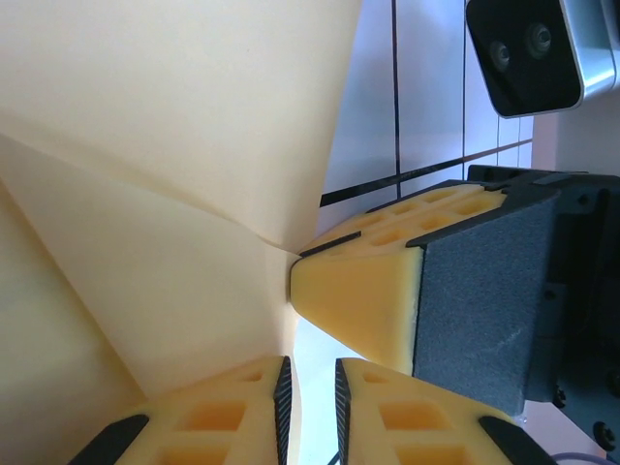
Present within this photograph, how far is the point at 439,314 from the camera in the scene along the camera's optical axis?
92 millimetres

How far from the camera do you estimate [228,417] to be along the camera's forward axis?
72 millimetres

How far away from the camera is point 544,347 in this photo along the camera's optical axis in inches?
4.10

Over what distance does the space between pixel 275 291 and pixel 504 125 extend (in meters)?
0.31

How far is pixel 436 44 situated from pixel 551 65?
0.322 feet

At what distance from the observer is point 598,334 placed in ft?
0.34

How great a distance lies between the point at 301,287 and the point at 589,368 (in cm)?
8.1

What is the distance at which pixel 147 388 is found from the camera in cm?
8.1

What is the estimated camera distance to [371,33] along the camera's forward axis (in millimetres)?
143

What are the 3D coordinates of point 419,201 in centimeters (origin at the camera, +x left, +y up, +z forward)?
(-3.8, 1.2, 13.1)

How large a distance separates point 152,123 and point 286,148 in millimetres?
42

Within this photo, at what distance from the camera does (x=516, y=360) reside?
0.10 metres

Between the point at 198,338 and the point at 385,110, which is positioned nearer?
the point at 198,338

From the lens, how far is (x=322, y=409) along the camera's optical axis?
13.7cm

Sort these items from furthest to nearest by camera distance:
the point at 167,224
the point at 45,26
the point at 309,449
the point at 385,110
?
the point at 385,110 → the point at 309,449 → the point at 167,224 → the point at 45,26

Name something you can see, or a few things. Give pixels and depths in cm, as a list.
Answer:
- sheet (175, 145): 8.2 cm

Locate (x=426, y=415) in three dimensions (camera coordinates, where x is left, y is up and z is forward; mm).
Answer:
(-22, -33, 70)

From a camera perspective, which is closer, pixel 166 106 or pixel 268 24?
pixel 166 106
